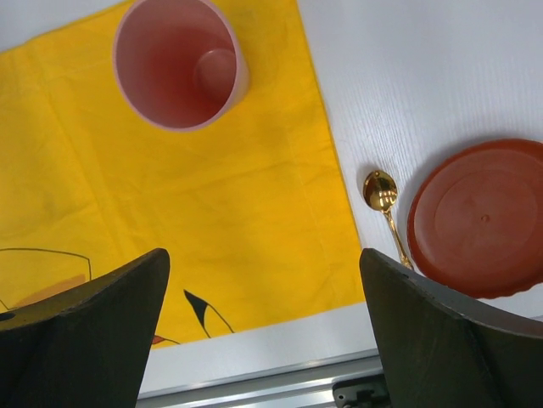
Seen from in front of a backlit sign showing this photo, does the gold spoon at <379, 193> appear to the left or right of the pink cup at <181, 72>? right
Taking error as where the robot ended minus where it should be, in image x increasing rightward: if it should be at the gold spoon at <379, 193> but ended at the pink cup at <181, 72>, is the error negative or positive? negative
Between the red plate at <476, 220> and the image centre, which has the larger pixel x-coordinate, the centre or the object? the object
